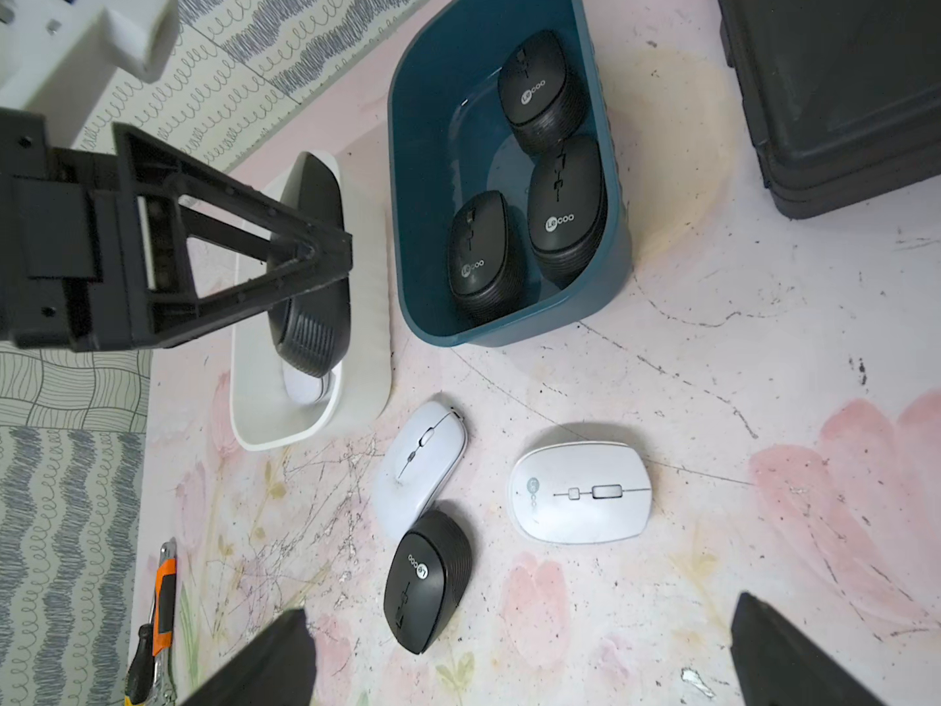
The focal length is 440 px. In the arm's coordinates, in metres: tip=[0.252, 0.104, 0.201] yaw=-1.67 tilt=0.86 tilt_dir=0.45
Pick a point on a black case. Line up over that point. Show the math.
Black case: at (919, 94)
Spot straight below the gripper: (694, 546)
Gap right in the image ≈ 0.112 m
Gap up in the image ≈ 0.169 m
Image right, in the arm's axes = (cos(yaw), sin(yaw)) = (cos(-1.67), sin(-1.67)) = (-0.099, -0.995)
Image up, in the arm's axes = (-sin(yaw), cos(yaw)) = (0.995, -0.099)
Move = gap right × image right + gap up × image up = 0.112 × (-0.099, -0.995) + 0.169 × (0.995, -0.099) = (0.157, -0.128) m
Target = tip + move = (0.252, 0.104) + (0.157, -0.128) = (0.409, -0.024) m
Distance to move = √(0.157² + (-0.128)²) = 0.203 m
Lined up to begin with (within 0.02 m)? 0.203 ≥ 0.02, so no
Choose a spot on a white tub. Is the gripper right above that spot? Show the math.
White tub: at (366, 374)
Spot straight below the gripper: (694, 546)
Gap right in the image ≈ -0.239 m
Gap up in the image ≈ 0.115 m
Image right, in the arm's axes = (cos(yaw), sin(yaw)) = (cos(-1.67), sin(-1.67)) = (-0.099, -0.995)
Image up, in the arm's axes = (-sin(yaw), cos(yaw)) = (0.995, -0.099)
Move = gap right × image right + gap up × image up = -0.239 × (-0.099, -0.995) + 0.115 × (0.995, -0.099) = (0.138, 0.226) m
Target = tip + move = (0.252, 0.104) + (0.138, 0.226) = (0.390, 0.330) m
Distance to move = √(0.138² + 0.226²) = 0.265 m
Lined up (within 0.02 m)? 0.265 ≥ 0.02, so no
